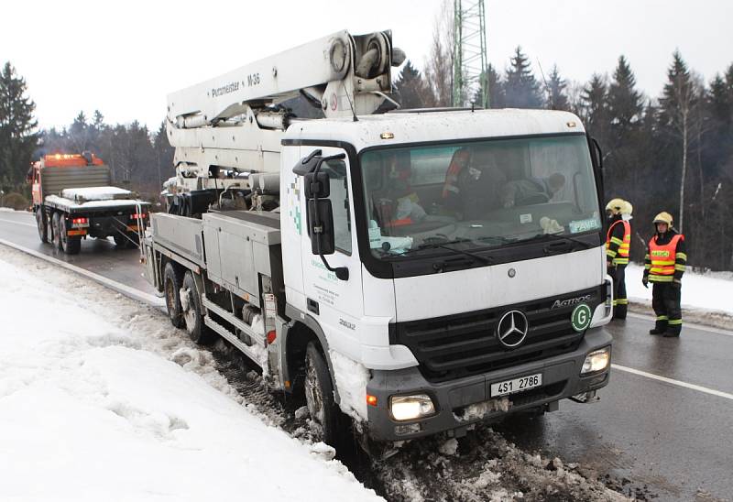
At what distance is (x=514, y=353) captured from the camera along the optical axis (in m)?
4.62

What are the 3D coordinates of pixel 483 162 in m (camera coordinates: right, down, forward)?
(0.81, -0.62, 4.67)

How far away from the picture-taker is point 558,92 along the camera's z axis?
57.7 metres

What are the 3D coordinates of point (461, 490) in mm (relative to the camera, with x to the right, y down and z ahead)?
(637, 1609, 4496)

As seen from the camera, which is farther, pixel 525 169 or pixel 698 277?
pixel 698 277

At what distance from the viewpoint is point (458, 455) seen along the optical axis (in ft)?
16.5

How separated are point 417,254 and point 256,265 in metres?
2.19

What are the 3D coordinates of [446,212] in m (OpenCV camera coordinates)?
(0.54, -0.26, 4.51)

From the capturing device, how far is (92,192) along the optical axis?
1827 cm

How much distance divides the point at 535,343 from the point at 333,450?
1657 mm

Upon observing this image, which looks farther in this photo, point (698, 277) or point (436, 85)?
point (436, 85)

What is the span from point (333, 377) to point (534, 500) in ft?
5.23

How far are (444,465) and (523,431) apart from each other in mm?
944

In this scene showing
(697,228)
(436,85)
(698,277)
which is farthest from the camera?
(697,228)

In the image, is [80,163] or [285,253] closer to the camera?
[285,253]

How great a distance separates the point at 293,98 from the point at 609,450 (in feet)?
15.5

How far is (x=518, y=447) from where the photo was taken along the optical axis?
5195 mm

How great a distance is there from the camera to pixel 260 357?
21.1 feet

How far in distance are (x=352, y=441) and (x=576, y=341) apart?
189 centimetres

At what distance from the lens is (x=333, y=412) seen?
16.7 ft

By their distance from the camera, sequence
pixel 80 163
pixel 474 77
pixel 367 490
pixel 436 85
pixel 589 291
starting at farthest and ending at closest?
pixel 436 85
pixel 474 77
pixel 80 163
pixel 589 291
pixel 367 490

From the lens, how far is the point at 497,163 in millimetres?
4711

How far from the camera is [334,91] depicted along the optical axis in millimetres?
6281
